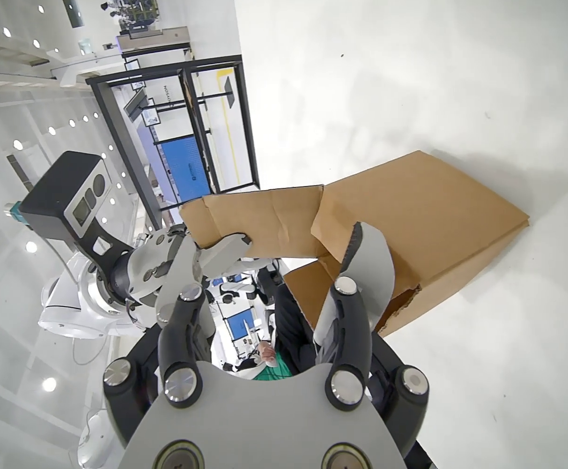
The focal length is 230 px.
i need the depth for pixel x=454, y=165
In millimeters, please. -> 142 mm.
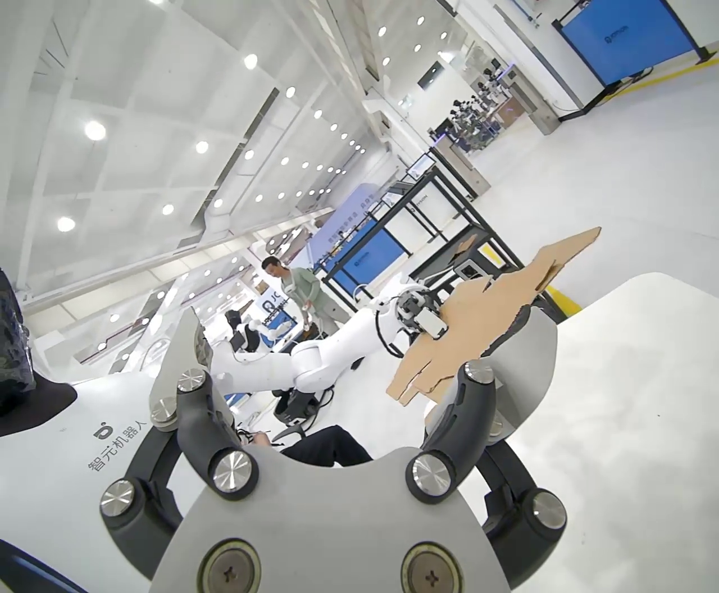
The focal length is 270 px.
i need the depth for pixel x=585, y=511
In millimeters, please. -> 313 mm.
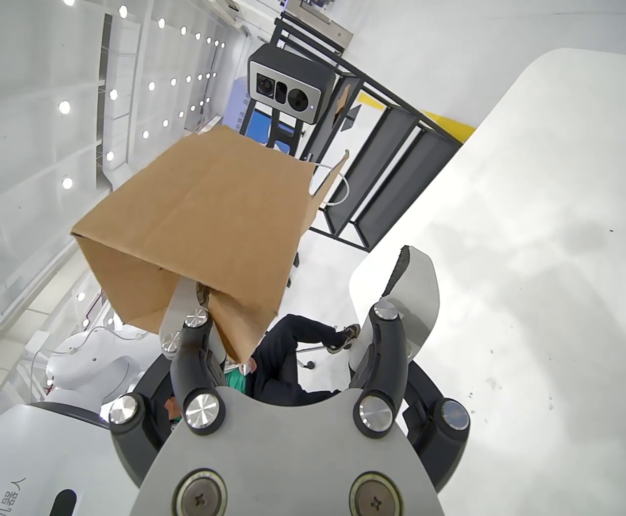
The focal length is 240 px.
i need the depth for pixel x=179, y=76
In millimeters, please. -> 4815 mm.
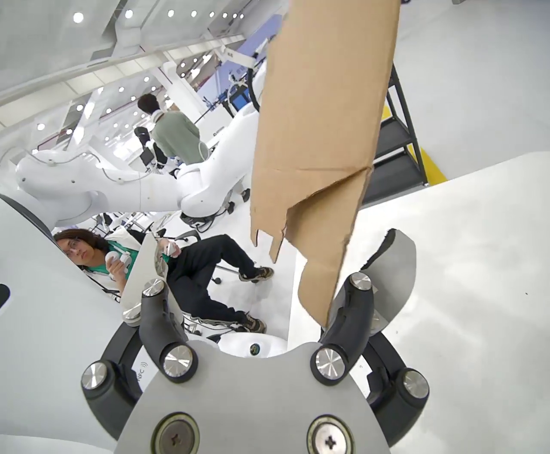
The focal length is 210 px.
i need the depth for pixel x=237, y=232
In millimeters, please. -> 2252 mm.
